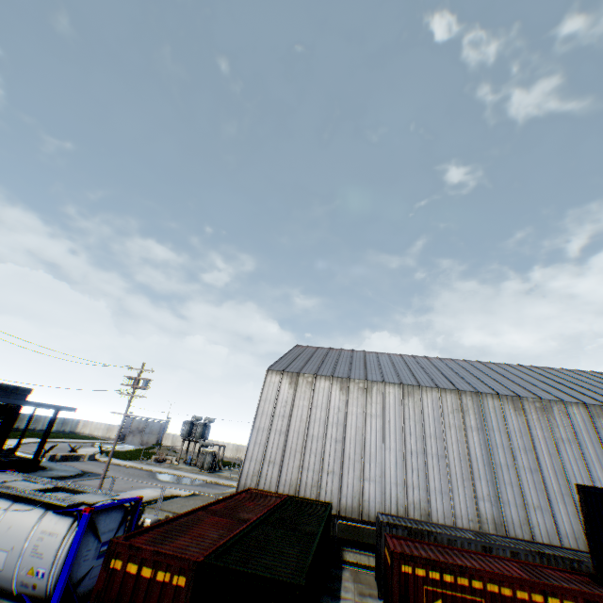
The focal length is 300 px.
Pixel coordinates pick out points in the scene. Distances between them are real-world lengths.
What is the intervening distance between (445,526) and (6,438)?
38.8m

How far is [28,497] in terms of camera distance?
11.1m

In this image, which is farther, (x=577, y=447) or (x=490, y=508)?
(x=577, y=447)

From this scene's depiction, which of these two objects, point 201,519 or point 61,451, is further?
point 61,451

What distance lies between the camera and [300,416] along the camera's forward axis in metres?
24.1

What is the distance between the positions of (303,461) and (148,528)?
47.4ft

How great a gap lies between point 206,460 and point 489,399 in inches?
1543

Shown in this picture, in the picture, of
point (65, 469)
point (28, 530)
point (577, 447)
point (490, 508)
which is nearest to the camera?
point (28, 530)

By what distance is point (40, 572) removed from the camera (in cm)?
959

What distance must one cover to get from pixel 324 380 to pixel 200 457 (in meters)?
31.0

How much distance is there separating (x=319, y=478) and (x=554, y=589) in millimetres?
13743

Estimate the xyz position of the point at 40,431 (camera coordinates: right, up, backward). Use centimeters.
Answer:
(-5637, -2793, -6500)

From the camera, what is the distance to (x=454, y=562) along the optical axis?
10352 millimetres

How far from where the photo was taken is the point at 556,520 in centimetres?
1845

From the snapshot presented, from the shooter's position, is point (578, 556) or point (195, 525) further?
point (578, 556)

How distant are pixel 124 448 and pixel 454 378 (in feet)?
207

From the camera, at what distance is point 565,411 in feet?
72.7

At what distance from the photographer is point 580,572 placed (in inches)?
453

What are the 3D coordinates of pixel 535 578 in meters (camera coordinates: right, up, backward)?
(7.70, -9.12, -9.91)

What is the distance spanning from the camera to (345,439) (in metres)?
22.7

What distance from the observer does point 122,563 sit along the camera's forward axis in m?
7.77

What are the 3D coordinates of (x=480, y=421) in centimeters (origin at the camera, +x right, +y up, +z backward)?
(1335, -893, -2242)

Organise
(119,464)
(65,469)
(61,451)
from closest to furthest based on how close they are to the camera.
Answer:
(65,469) < (119,464) < (61,451)
